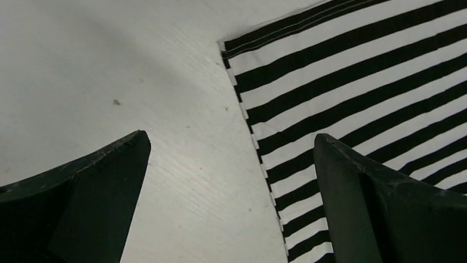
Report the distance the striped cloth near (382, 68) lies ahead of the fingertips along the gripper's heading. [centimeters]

18.4cm in the pointing direction.

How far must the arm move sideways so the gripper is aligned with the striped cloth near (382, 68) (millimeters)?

Looks like 175mm to the right.

